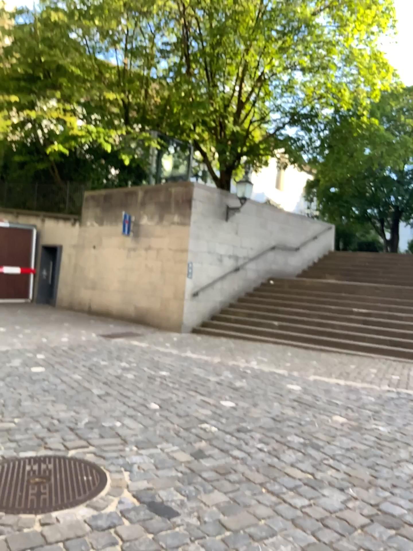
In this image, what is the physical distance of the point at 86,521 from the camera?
2309 millimetres

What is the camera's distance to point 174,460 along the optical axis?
3.27 meters

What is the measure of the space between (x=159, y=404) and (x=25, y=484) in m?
2.07

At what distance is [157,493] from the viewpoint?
272 cm

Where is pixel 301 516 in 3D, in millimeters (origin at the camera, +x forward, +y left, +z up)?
(2559, -528, -1365)

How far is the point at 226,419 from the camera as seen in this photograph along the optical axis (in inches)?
169

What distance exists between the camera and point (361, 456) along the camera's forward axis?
353 cm

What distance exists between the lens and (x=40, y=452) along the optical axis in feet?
10.7

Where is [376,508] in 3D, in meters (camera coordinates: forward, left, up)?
(2.71, -1.00, -1.39)

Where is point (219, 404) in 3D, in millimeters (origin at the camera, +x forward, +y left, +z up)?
(4777, -142, -1394)

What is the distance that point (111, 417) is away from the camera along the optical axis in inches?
163

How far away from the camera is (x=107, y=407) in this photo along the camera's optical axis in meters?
4.47

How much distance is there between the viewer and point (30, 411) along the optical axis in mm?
4180

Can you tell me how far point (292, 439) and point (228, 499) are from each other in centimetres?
126
